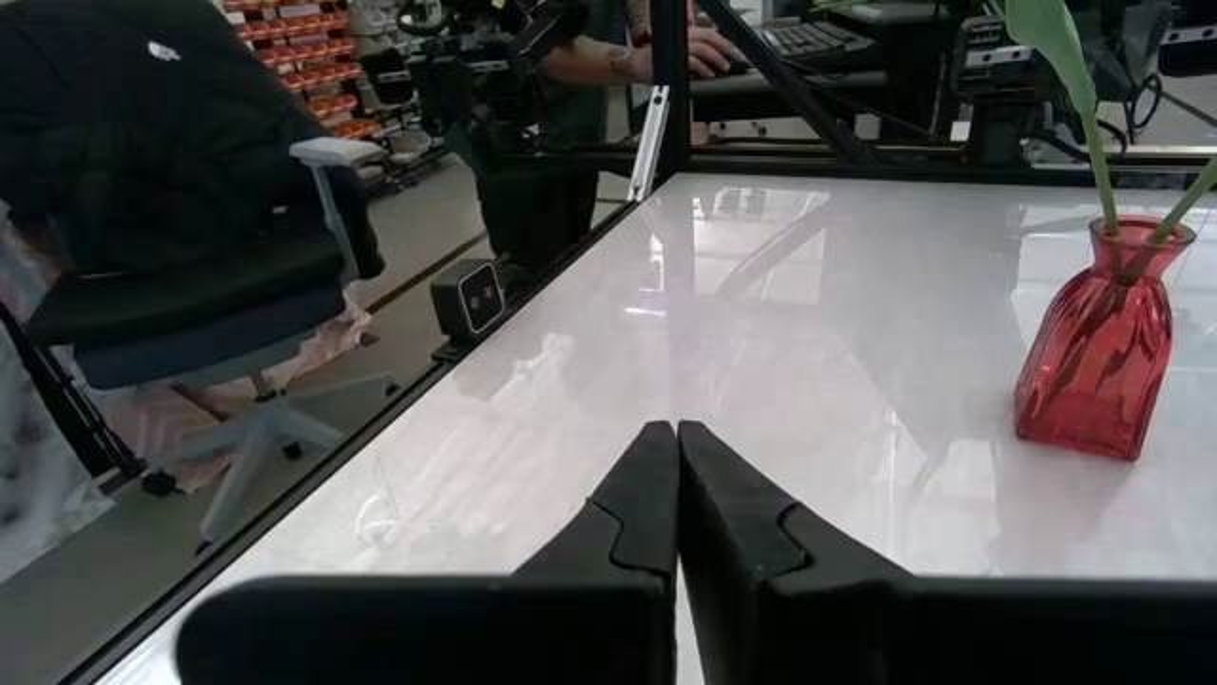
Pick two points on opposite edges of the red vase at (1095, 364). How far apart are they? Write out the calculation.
Actual size ≈ 11.5 cm
Edges: (1070, 447), (1140, 218)
Apparent size = √((1140 - 1070)² + (447 - 218)²) = 239 px
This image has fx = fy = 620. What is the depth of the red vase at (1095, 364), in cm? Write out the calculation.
Distance = focal length × actual size / apparent size = 620 × 11.5 / 239 = 29.8 cm
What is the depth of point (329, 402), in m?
1.468
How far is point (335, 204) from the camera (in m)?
0.965
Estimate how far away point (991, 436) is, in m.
0.329
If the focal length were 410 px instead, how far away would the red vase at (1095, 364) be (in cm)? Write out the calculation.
Distance = focal length × actual size / apparent size = 410 × 11.5 / 239 = 19.7 cm
